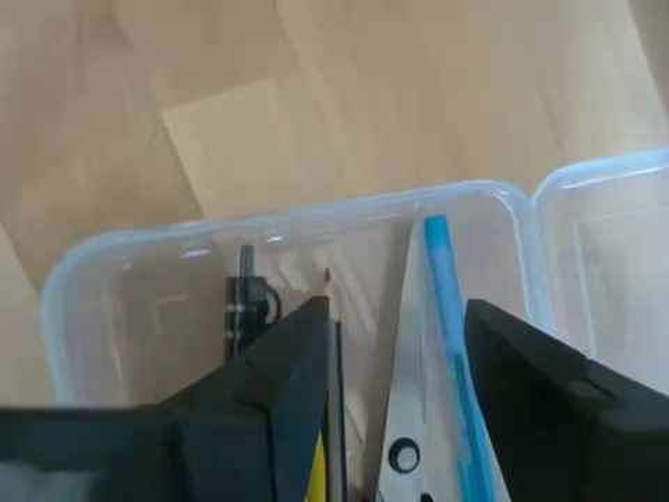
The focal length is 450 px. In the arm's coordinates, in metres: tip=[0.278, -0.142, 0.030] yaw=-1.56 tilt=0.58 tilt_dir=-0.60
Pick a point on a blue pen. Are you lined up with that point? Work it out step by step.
Blue pen: at (441, 301)
Where the gripper would land: (344, 320)
Offset right in the picture ≈ 0.034 m
Offset up in the picture ≈ 0.007 m
Picture right, in the arm's axes = (cos(yaw), sin(yaw)) = (cos(-1.56), sin(-1.56)) = (0.011, -1.000)
Picture up, in the arm's axes = (-sin(yaw), cos(yaw)) = (1.000, 0.011)
Move = offset right × picture right + offset up × picture up = 0.034 × (0.011, -1.000) + 0.007 × (1.000, 0.011) = (0.007, -0.034) m
New position = tip + move = (0.278, -0.142) + (0.007, -0.034) = (0.285, -0.176) m
Length of the move = √(0.007² + (-0.034)²) = 0.035 m
Lined up (within 0.02 m)? 0.035 ≥ 0.02, so no
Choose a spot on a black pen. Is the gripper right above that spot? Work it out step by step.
Black pen: at (243, 310)
Where the gripper would land: (344, 320)
Offset right in the picture ≈ -0.032 m
Offset up in the picture ≈ 0.003 m
Picture right, in the arm's axes = (cos(yaw), sin(yaw)) = (cos(-1.56), sin(-1.56)) = (0.011, -1.000)
Picture up, in the arm's axes = (-sin(yaw), cos(yaw)) = (1.000, 0.011)
Move = offset right × picture right + offset up × picture up = -0.032 × (0.011, -1.000) + 0.003 × (1.000, 0.011) = (0.003, 0.032) m
New position = tip + move = (0.278, -0.142) + (0.003, 0.032) = (0.281, -0.110) m
Length of the move = √(0.003² + 0.032²) = 0.032 m
Lined up (within 0.02 m)? 0.032 ≥ 0.02, so no
